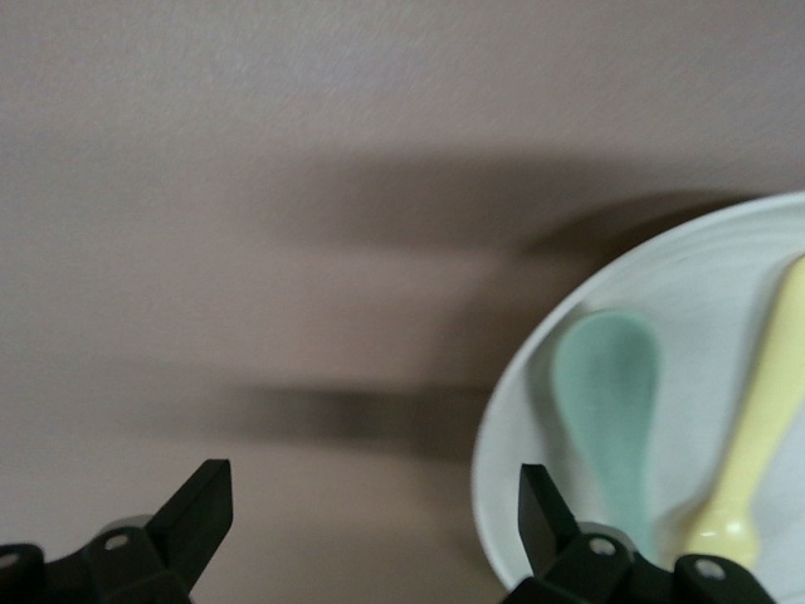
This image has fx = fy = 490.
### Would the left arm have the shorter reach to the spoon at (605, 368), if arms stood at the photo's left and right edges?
No.

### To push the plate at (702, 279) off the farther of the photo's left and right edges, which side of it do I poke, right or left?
Right.

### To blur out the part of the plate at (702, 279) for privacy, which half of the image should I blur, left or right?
Right.

